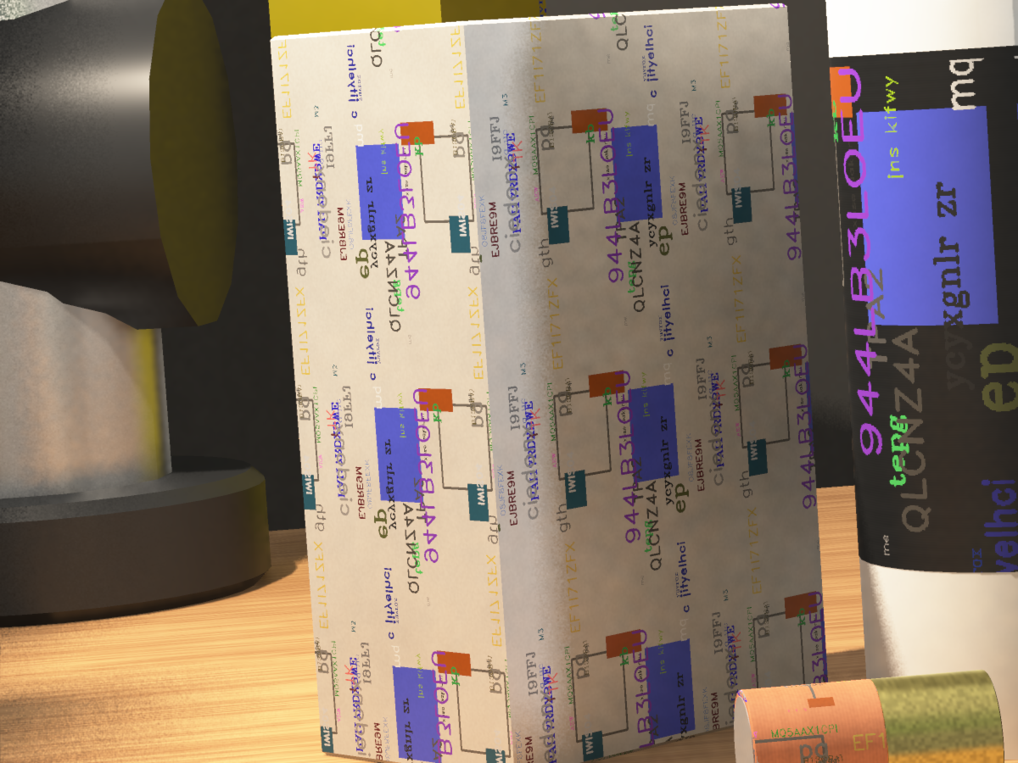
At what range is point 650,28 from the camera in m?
0.815

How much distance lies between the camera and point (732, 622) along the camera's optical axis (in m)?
0.836

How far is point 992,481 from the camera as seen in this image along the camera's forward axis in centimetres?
77.5

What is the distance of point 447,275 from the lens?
0.789 m

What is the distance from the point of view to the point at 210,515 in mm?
1095

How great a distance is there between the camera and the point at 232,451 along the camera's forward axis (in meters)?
1.536

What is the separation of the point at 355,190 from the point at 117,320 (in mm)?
309

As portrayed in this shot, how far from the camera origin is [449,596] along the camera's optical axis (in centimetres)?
80.0

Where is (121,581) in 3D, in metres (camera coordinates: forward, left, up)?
(1.075, 0.113, -0.058)

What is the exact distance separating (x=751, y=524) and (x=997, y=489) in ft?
0.266

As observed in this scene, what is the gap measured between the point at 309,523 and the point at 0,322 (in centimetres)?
28.3

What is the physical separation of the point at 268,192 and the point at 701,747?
0.744 meters

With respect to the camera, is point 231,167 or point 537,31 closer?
point 537,31

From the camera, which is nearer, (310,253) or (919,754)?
(919,754)

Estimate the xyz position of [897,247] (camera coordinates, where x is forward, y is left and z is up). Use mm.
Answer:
(781, -82, 28)

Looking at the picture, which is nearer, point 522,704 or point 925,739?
point 925,739

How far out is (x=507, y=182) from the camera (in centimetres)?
78.7
